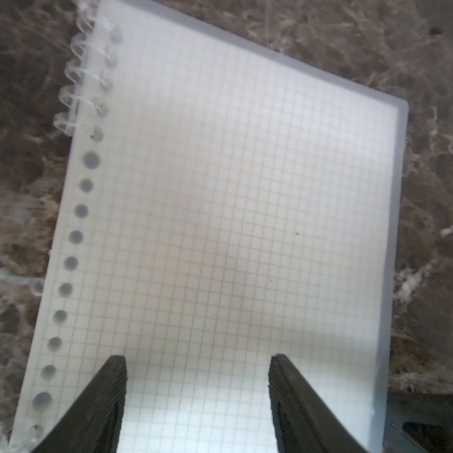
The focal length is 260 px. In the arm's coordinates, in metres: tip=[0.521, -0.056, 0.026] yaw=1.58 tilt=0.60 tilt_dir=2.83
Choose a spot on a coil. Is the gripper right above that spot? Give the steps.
Coil: pixel (71, 69)
Going straight down, the gripper lands at: (190, 354)
Offset right in the image ≈ -0.050 m
Offset up in the image ≈ 0.112 m
Image right, in the arm's axes = (cos(yaw), sin(yaw)) = (cos(1.58), sin(1.58)) = (-0.009, 1.000)
Image up, in the arm's axes = (-sin(yaw), cos(yaw)) = (-1.000, -0.009)
Move = offset right * image right + offset up * image up = -0.050 * (-0.009, 1.000) + 0.112 * (-1.000, -0.009) = (-0.112, -0.051) m
New position = tip + move = (0.521, -0.056) + (-0.112, -0.051) = (0.409, -0.107) m
Length of the move = sqrt((-0.112)^2 + (-0.051)^2) = 0.123 m
Lined up (within 0.02 m)? 0.123 >= 0.02, so no
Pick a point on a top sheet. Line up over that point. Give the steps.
Top sheet: pixel (229, 215)
Going straight down, the gripper lands at: (190, 354)
Offset right in the image ≈ 0.019 m
Offset up in the image ≈ 0.056 m
Image right, in the arm's axes = (cos(yaw), sin(yaw)) = (cos(1.58), sin(1.58)) = (-0.009, 1.000)
Image up, in the arm's axes = (-sin(yaw), cos(yaw)) = (-1.000, -0.009)
Move = offset right * image right + offset up * image up = 0.019 * (-0.009, 1.000) + 0.056 * (-1.000, -0.009) = (-0.056, 0.018) m
New position = tip + move = (0.521, -0.056) + (-0.056, 0.018) = (0.465, -0.038) m
Length of the move = sqrt((-0.056)^2 + 0.018^2) = 0.059 m
Already lined up (within 0.02 m)? 0.059 >= 0.02, so no
